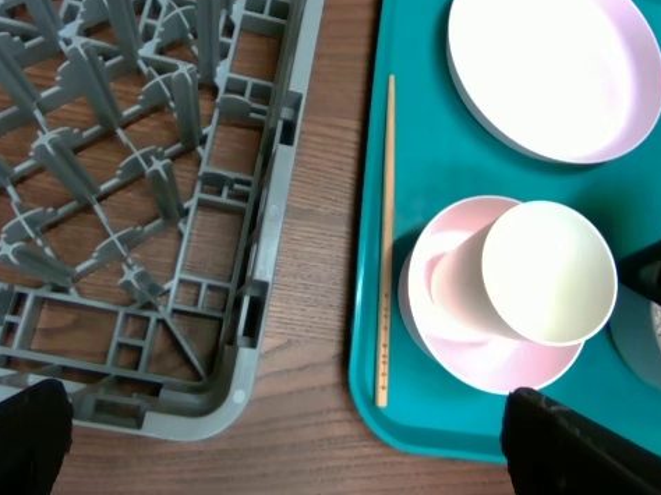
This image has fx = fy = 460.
Question: Interpolating halfway from the thin wooden stick at (385, 304) toward the white cup at (525, 280), is the new point to the right or left of where you started?
Answer: right

Question: A person stands across from the camera looking straight at it. To that person, is the thin wooden stick at (385, 304) on the left or right side of the white cup at (525, 280)?
Answer: right

